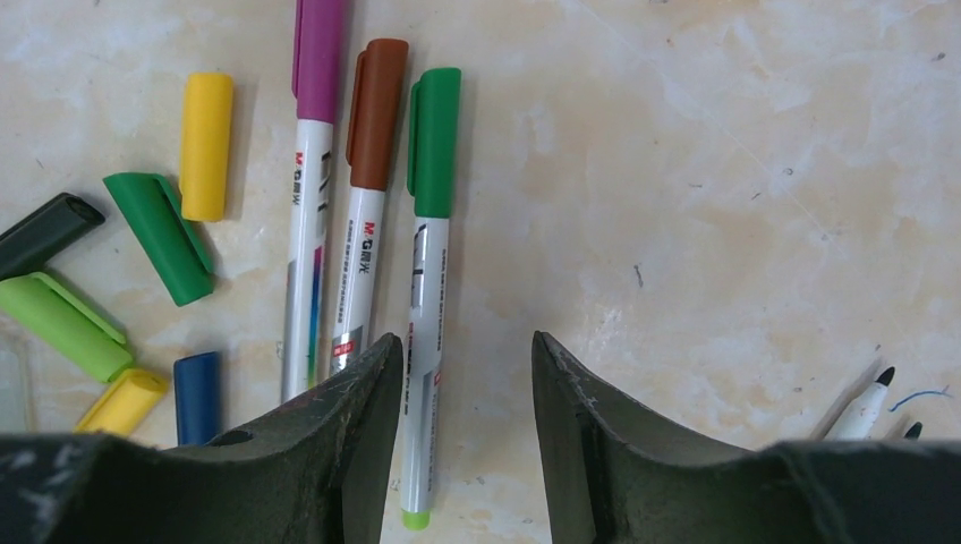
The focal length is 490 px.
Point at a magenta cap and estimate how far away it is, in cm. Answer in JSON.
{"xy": [319, 28], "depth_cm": 13.4}
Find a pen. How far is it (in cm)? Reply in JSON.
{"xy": [435, 93], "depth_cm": 13.6}
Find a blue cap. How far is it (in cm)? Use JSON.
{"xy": [195, 368], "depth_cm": 14.7}
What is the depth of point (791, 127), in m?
0.149
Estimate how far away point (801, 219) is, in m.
0.153
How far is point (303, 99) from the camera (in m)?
0.137
